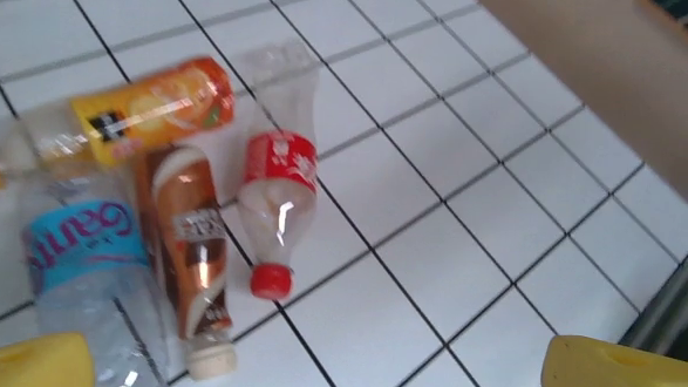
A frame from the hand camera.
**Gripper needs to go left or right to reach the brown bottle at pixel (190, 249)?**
left

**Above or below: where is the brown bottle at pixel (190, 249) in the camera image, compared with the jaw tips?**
above

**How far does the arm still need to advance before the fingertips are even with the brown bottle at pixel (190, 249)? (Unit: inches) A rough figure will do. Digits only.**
8

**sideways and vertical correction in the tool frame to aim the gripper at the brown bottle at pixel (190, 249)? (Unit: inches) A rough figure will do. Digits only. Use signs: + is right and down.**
(-3, 4)

